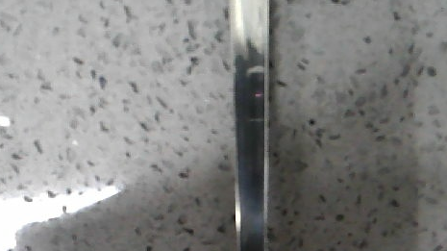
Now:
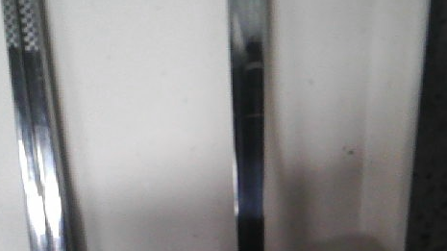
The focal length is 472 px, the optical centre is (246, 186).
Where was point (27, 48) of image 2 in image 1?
out of view
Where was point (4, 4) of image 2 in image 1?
out of view
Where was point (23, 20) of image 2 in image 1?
out of view
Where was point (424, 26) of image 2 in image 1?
out of view
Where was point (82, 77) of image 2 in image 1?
out of view
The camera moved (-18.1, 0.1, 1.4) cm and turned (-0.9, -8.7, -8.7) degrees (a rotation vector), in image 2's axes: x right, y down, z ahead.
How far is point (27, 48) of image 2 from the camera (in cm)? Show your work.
Same point in image 1: out of view, so can't triangulate
Depth by eye ~ 11.4 cm
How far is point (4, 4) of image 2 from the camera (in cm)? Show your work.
Same point in image 1: out of view, so can't triangulate
Depth by eye ~ 11.2 cm
